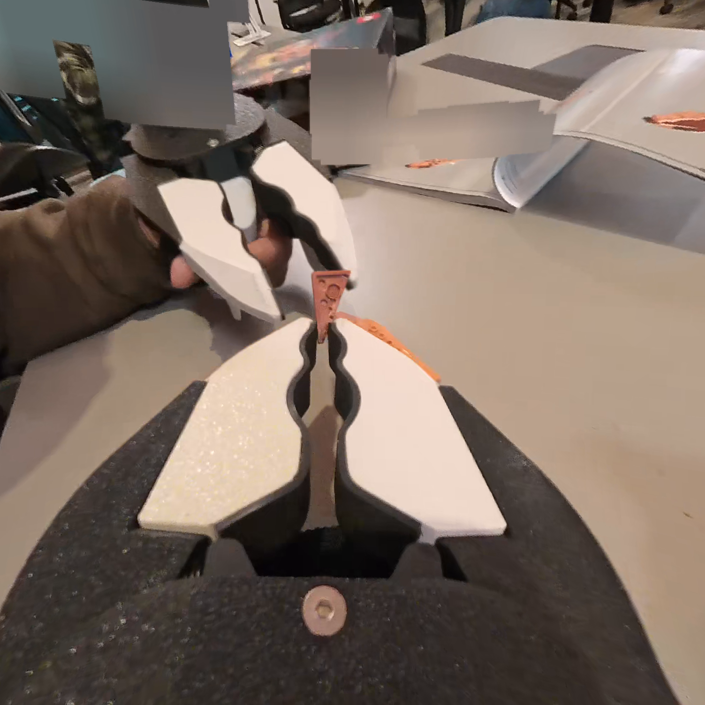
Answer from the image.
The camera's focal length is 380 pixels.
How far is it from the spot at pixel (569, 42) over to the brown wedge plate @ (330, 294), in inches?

about 23.4 in

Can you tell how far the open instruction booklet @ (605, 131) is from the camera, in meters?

about 0.231 m

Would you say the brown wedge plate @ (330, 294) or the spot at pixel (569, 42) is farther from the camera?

the spot at pixel (569, 42)

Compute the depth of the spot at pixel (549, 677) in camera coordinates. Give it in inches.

about 1.9 in

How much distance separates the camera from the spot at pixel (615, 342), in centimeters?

about 20.7 cm

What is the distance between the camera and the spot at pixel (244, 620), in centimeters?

about 4.8 cm

